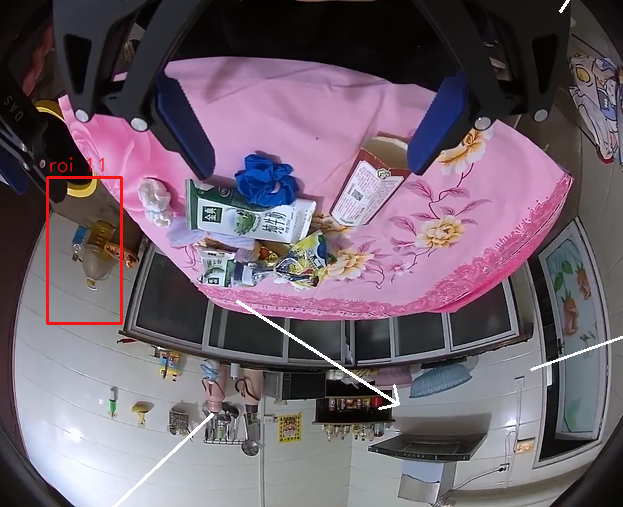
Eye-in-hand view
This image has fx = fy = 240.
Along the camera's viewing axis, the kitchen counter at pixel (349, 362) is 72.9 in out.
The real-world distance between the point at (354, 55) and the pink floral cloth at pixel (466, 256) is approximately 17.0 in.
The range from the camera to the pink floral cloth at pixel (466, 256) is 16.6 in.
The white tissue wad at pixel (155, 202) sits 10.9 in from the camera.
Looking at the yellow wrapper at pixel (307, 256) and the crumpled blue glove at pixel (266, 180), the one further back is the yellow wrapper.
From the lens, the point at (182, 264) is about 21.0 in away.
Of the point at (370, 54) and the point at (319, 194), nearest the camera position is the point at (370, 54).
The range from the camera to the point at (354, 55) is 6.4 in.
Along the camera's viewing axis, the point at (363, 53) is 6.3 in out.
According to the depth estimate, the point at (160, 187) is 10.9 in from the camera.
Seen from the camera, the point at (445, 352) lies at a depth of 50.6 in.
